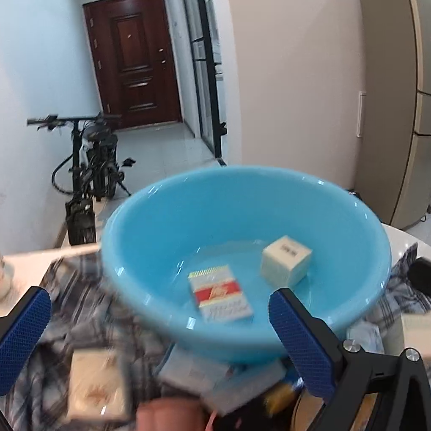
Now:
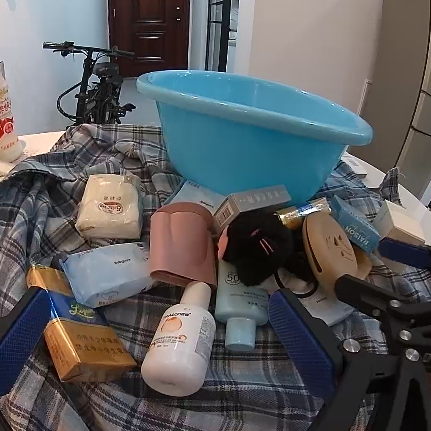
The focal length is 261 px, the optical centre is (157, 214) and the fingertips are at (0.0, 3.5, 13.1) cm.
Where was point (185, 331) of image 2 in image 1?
out of view
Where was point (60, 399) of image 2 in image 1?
out of view
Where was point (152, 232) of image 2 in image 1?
[138, 428]
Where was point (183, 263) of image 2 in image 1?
out of view
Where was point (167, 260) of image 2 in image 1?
out of view
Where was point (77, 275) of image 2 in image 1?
out of view
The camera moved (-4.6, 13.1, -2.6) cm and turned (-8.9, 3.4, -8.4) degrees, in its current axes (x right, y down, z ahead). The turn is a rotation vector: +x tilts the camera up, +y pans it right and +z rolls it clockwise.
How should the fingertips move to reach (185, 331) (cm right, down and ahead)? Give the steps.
In image 1: out of view, so can't triangulate
Depth by eye ≈ 14.5 cm
Right of the camera ≈ 1.7 cm
Down from the camera ≈ 7.1 cm
Offset = (right, down, depth) − fingertips = (1.7, 7.1, 14.5) − (0.0, 3.5, 13.1) = (1.7, 3.6, 1.4) cm
Is that point where the fingertips would close? no
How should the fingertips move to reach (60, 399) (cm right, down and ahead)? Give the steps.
In image 1: out of view, so can't triangulate
Depth by eye ≈ 11.7 cm
Right of the camera ≈ -5.7 cm
Down from the camera ≈ 10.9 cm
Offset = (right, down, depth) − fingertips = (-5.7, 10.9, 11.7) − (0.0, 3.5, 13.1) = (-5.7, 7.4, -1.4) cm
Is that point where the fingertips would close? no
